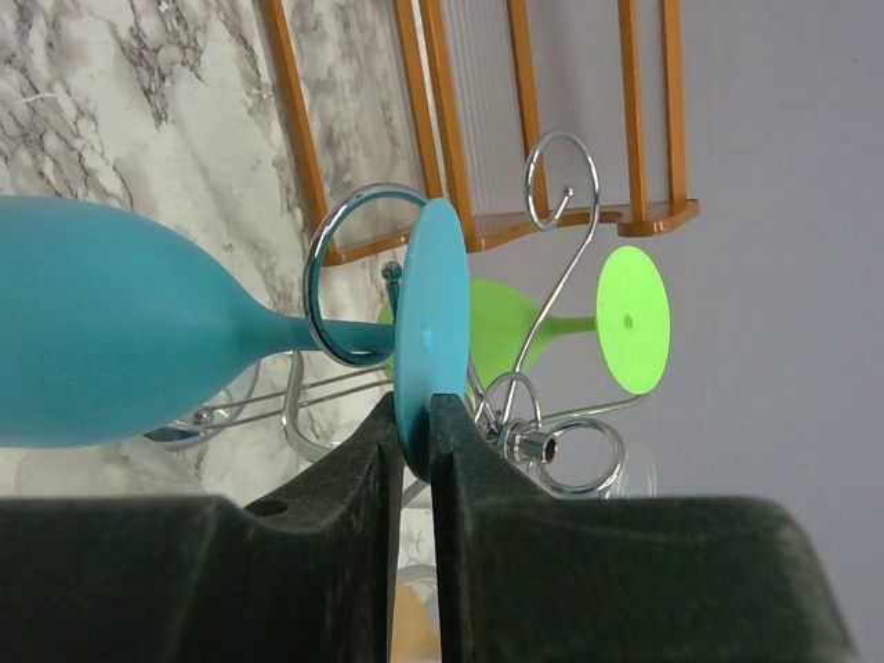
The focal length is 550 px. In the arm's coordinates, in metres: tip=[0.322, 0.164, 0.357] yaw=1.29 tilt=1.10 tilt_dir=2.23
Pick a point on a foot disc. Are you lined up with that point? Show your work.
Foot disc: pixel (431, 311)
Going straight down, the gripper lands at: (44, 337)
Offset right in the image ≈ 0.004 m
Offset up in the image ≈ 0.025 m
Image right, in the arm's axes = (cos(yaw), sin(yaw)) = (cos(1.29), sin(1.29)) = (0.277, 0.961)
Image up, in the arm's axes = (-sin(yaw), cos(yaw)) = (-0.961, 0.277)
Move = offset right · image right + offset up · image up = 0.004 · (0.277, 0.961) + 0.025 · (-0.961, 0.277) = (-0.023, 0.011) m
New position = tip + move = (0.322, 0.164) + (-0.023, 0.011) = (0.299, 0.175) m
Distance to move = √((-0.023)² + 0.011²) = 0.025 m
Lined up (within 0.02 m)? 0.025 ≥ 0.02, so no
